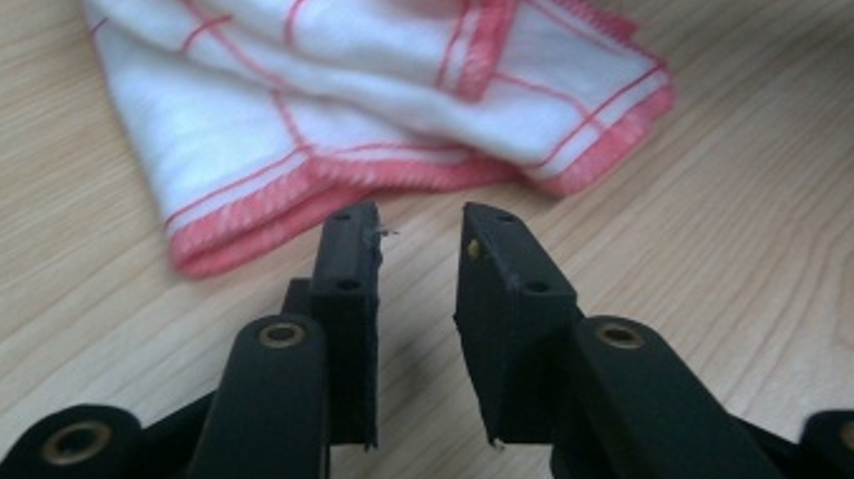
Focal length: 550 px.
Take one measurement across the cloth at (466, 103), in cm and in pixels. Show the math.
Real span ≈ 15.1 cm
Opposite edges: (114, 103), (668, 103)
Span in pixels = 668 - 114 = 554 px
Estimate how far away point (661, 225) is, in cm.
13.9
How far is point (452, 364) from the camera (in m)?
0.121
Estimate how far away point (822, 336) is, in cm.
12.3
